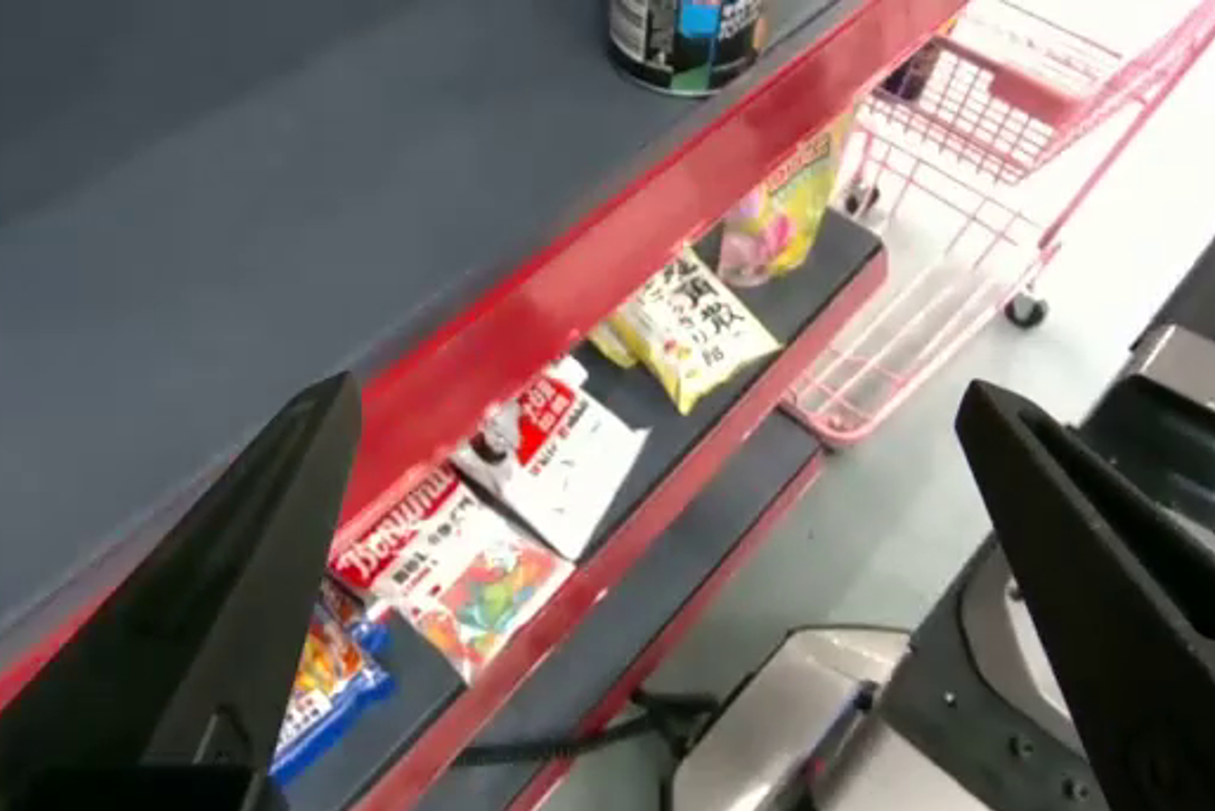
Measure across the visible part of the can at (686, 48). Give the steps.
Actual span ≈ 6.1 cm
Edge pixels: (611, 48), (759, 48)
Apparent span = 759 - 611 = 148 px
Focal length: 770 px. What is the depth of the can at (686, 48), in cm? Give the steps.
Distance from the camera = focal length * actual span / apparent span = 770 * 6.1 / 148 = 31.7 cm
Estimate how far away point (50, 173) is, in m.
0.29
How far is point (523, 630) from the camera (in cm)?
62.1
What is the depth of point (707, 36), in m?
0.30
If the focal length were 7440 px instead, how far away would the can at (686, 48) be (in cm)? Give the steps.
Distance from the camera = focal length * actual span / apparent span = 7440 * 6.1 / 148 = 306.6 cm
